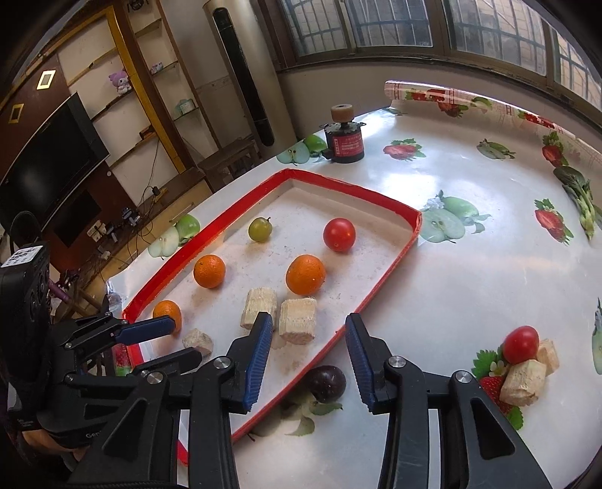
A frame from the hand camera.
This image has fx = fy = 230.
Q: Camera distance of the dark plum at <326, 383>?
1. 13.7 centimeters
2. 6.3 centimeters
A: 1
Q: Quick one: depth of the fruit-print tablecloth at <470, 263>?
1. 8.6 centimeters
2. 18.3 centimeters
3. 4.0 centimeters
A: 2
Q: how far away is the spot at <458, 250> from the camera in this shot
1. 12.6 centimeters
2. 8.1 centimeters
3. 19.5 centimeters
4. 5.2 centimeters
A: 3
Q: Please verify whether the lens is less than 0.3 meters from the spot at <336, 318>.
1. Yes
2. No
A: 1
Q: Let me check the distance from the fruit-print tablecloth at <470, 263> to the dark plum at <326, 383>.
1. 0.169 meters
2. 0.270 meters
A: 1
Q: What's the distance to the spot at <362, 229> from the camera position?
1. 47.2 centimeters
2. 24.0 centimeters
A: 2
